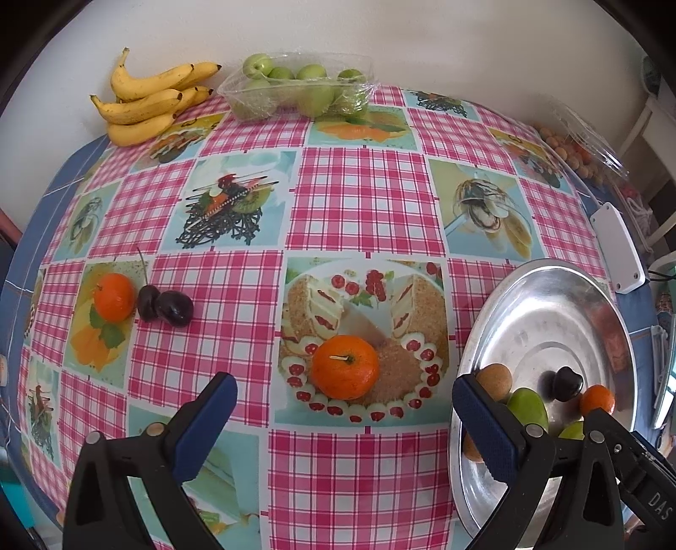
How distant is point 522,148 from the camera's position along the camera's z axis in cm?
26.2

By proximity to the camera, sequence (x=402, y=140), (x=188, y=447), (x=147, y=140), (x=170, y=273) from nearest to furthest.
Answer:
1. (x=188, y=447)
2. (x=170, y=273)
3. (x=402, y=140)
4. (x=147, y=140)

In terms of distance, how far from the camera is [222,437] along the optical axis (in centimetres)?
13.8

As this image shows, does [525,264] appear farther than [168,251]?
No

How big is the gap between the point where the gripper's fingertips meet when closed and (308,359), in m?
0.036

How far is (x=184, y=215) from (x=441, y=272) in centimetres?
22.8

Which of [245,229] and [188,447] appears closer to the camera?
[188,447]

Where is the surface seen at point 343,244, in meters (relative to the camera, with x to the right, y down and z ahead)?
(0.001, -0.039, 0.188)

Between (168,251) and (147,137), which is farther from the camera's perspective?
(147,137)

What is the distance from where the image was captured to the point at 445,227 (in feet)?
0.655

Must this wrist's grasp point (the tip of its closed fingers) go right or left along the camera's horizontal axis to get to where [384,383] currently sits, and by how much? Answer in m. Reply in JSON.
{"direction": "right", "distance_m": 0.027}

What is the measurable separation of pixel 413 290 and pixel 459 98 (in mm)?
374

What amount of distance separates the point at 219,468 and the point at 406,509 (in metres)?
0.124

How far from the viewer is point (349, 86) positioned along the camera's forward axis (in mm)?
204

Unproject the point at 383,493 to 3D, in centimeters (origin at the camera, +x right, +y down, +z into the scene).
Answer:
(2.6, 12.2, 12.7)

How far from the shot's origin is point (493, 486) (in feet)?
0.410

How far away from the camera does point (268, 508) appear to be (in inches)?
4.75

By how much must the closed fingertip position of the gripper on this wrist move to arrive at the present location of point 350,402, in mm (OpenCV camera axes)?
(5, 29, 20)

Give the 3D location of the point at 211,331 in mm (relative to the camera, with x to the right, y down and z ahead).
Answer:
(-91, 23, 164)

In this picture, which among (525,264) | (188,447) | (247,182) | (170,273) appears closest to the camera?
(188,447)

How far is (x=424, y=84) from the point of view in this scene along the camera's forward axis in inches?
11.44

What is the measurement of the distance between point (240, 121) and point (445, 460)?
395mm

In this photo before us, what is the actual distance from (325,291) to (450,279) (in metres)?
0.093

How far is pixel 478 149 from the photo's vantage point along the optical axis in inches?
9.52

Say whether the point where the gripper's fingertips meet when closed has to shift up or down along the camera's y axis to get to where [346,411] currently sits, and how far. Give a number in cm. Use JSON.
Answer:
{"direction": "down", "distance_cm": 3.4}

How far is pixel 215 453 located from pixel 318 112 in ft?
1.099

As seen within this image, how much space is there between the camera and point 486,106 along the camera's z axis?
29.5 cm
